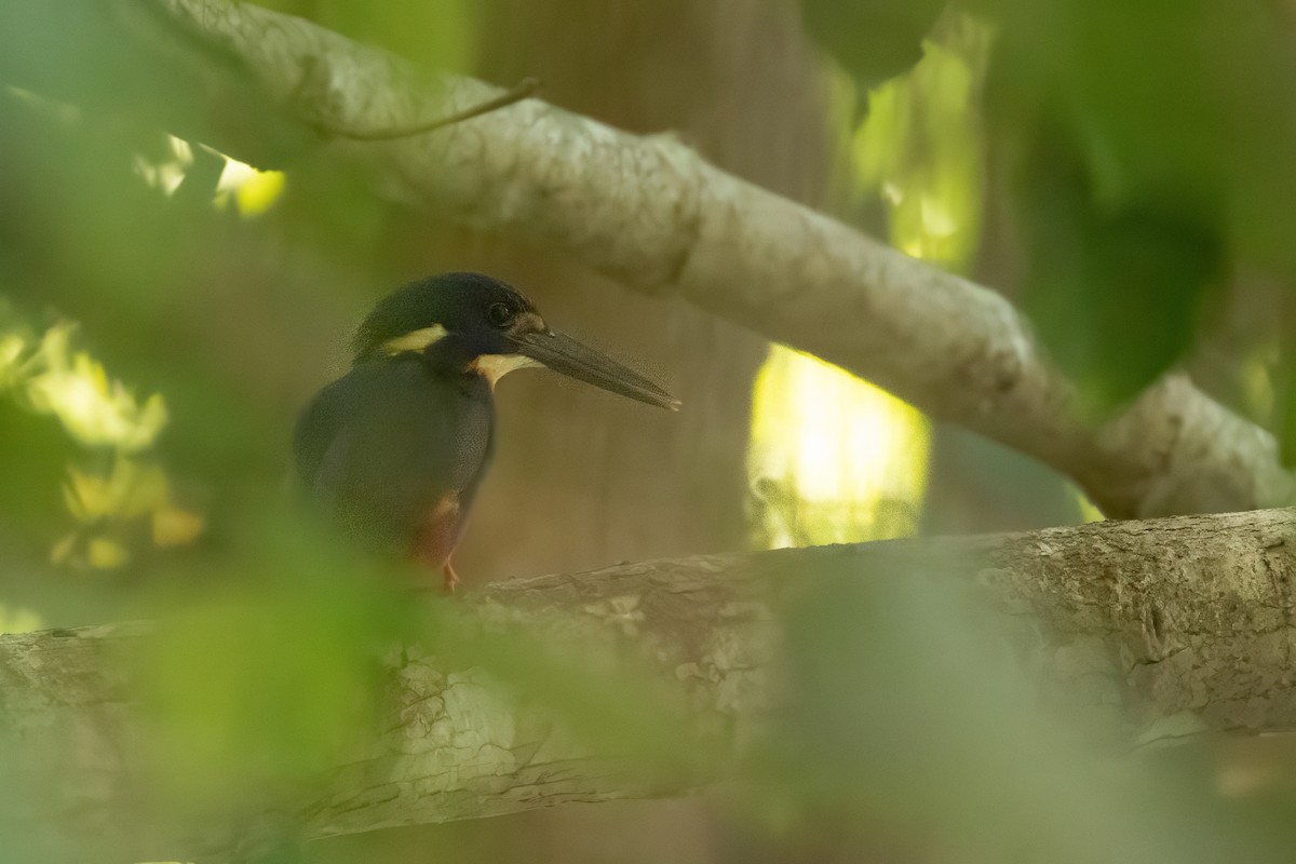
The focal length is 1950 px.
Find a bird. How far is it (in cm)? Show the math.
Position in the image: (430, 413)
Opposite edges: (326, 515), (534, 309)
Span in pixels = √((534 - 326)² + (515 - 309)²) = 293 px
Actual span ≈ 8.6 cm
Depth = focal length × actual span / span in pixels = 1950 × 8.6 / 293 = 57.2 cm
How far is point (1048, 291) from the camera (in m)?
0.371
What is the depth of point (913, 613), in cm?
35.0
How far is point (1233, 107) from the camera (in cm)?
33.9
